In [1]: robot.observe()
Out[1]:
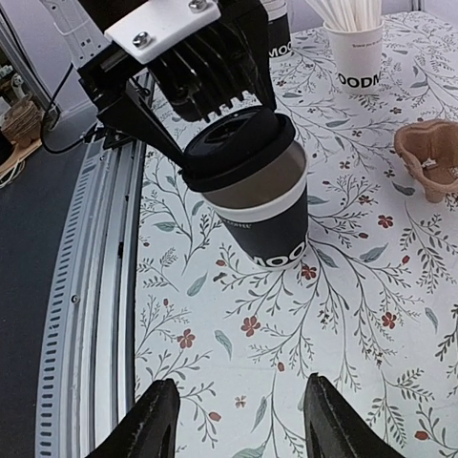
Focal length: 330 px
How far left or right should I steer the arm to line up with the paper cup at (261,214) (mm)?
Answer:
19 mm to the right
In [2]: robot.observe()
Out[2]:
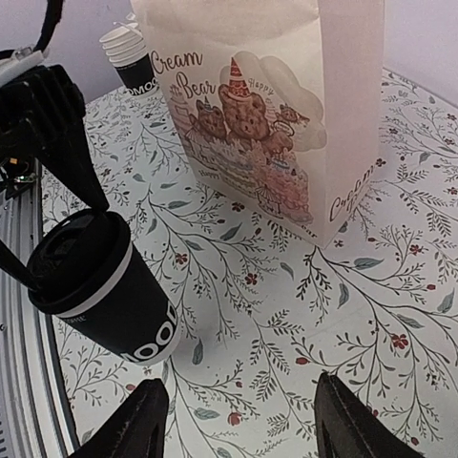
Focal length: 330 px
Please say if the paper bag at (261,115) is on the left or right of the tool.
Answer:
right
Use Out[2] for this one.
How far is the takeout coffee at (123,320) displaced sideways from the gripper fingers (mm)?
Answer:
76 mm to the left
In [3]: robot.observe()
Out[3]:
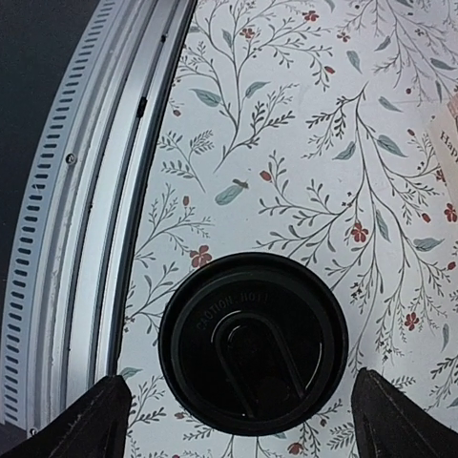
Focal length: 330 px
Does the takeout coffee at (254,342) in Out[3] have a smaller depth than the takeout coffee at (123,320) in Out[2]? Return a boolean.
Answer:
true
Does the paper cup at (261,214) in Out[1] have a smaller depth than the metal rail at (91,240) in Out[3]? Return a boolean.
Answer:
true
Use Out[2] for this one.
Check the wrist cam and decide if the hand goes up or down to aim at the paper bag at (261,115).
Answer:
up
